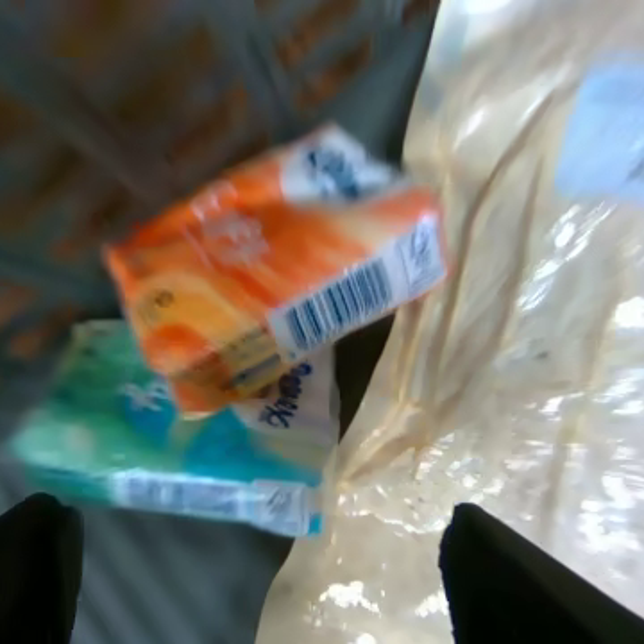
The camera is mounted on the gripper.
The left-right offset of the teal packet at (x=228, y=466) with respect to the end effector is 0.5 cm left.
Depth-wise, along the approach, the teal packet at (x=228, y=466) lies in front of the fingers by 3.3 cm.
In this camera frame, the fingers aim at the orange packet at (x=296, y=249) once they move up.
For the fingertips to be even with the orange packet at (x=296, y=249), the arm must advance 5.4 cm.
